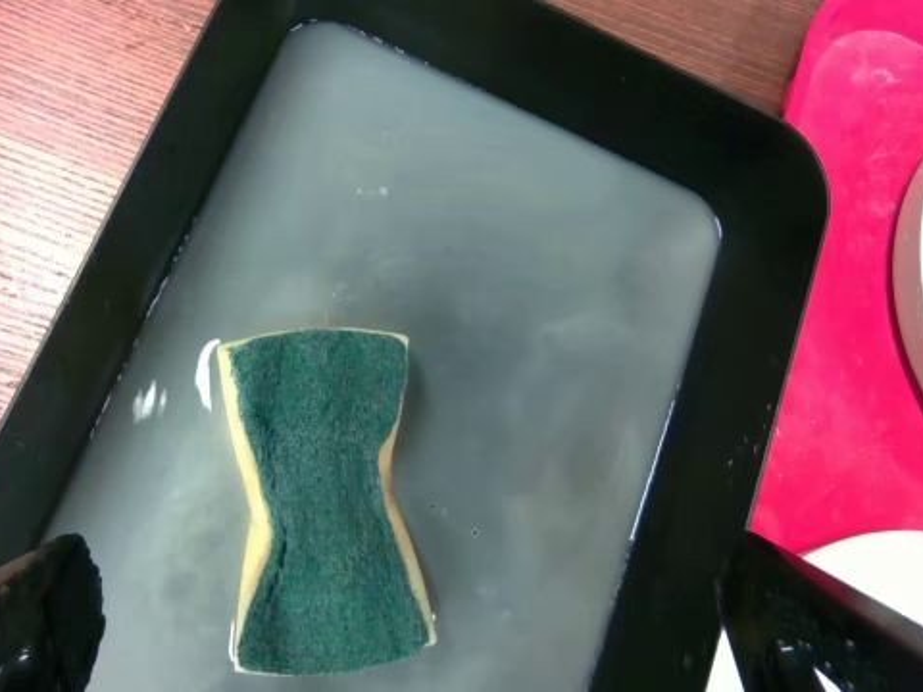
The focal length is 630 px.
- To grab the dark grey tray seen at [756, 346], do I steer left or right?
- Right
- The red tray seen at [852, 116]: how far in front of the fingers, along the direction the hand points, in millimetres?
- Approximately 189 mm
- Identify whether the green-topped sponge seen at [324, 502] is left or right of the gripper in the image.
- Left
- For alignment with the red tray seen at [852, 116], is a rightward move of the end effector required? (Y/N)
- Y
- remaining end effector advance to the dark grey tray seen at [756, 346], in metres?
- Approximately 0.102 m
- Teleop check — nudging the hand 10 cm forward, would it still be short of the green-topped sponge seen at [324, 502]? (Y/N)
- N
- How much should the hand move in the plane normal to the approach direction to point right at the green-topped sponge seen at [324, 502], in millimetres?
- Left: 22 mm and down: 37 mm
